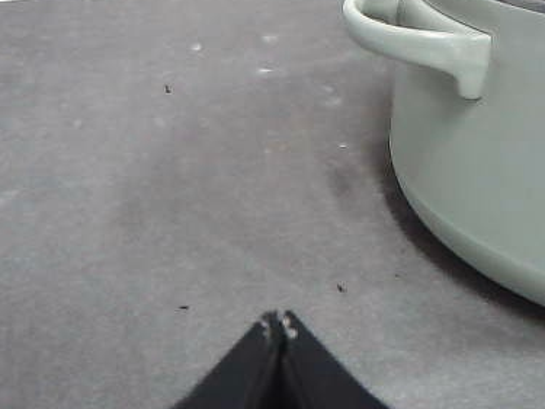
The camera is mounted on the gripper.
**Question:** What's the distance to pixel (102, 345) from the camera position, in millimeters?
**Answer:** It's about 290 mm away.

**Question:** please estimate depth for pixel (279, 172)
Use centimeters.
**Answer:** Roughly 39.9 cm.

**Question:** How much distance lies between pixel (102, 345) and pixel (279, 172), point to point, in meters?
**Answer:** Roughly 0.157 m.

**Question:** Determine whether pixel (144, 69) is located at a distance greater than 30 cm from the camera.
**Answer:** Yes

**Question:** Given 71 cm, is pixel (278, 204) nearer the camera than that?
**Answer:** Yes

